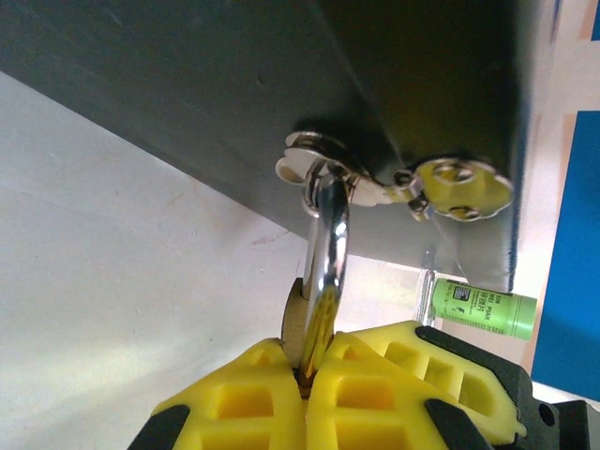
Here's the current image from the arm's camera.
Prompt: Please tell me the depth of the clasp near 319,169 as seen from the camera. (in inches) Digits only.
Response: 2.5

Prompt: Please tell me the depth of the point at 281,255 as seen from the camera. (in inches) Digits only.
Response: 6.2

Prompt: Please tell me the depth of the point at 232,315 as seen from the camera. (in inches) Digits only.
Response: 5.4

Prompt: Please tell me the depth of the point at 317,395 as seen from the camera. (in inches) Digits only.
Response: 2.6

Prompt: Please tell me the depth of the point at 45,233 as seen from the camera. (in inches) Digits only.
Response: 3.1

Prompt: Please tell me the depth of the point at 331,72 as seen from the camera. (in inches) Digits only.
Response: 1.8

